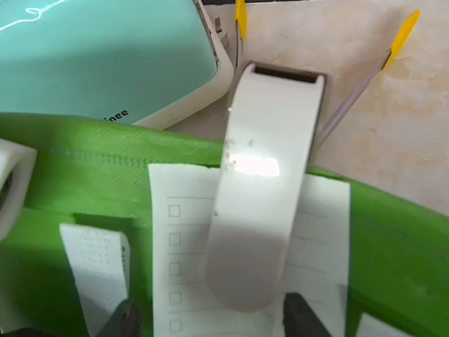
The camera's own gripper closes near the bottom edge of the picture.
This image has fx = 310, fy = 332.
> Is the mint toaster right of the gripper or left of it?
Left.
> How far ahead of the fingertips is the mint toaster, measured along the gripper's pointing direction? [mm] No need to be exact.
Looks like 175 millimetres.
